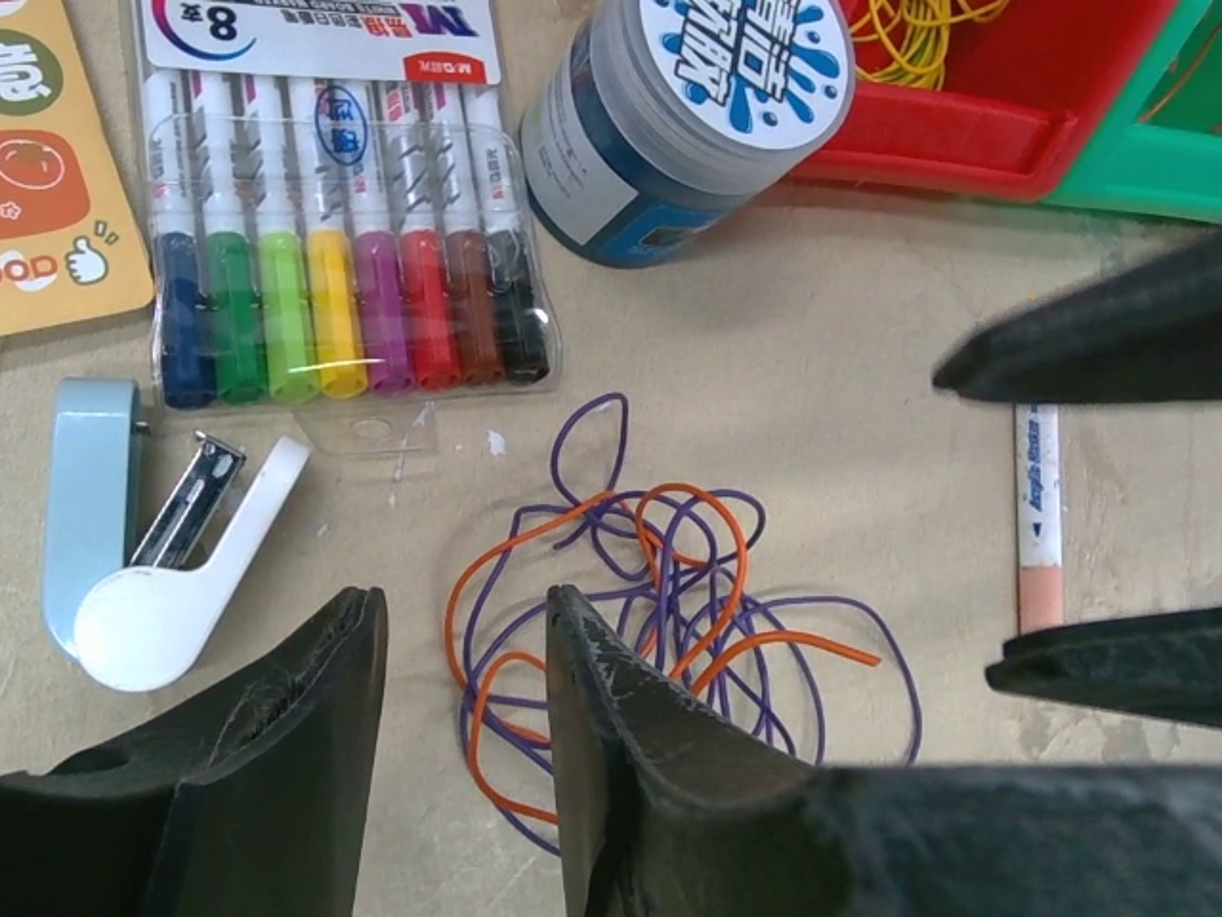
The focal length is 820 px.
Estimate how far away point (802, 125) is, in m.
0.193
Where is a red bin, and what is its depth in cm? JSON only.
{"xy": [1003, 115], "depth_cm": 25.6}
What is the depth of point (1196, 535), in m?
0.326
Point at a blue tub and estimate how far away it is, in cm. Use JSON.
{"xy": [678, 115], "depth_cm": 18.2}
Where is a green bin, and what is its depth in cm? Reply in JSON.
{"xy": [1194, 153], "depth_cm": 28.8}
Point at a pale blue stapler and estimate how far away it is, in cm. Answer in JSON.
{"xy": [134, 554], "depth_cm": 17.8}
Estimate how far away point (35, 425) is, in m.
0.191
